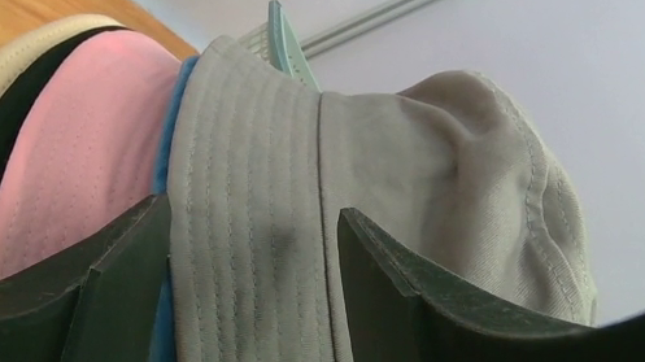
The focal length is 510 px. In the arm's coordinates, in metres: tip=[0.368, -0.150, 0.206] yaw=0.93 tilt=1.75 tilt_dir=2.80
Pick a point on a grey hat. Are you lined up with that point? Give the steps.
Grey hat: pixel (441, 160)
Where the gripper would land if lowered vertically: (252, 211)
Offset right in the picture ≈ 0.028 m
Offset up in the picture ≈ 0.025 m
Picture right, in the arm's axes = (cos(yaw), sin(yaw)) = (cos(0.93), sin(0.93)) = (0.598, 0.802)
Picture up, in the arm's axes = (-sin(yaw), cos(yaw)) = (-0.802, 0.598)
Move = offset right × picture right + offset up × picture up = 0.028 × (0.598, 0.802) + 0.025 × (-0.802, 0.598) = (-0.003, 0.037) m
Goal = tip + move = (0.368, -0.150) + (-0.003, 0.037) = (0.365, -0.113) m
Length of the move = √((-0.003)² + 0.037²) = 0.037 m
Lined up (within 0.02 m)? 0.037 ≥ 0.02, so no
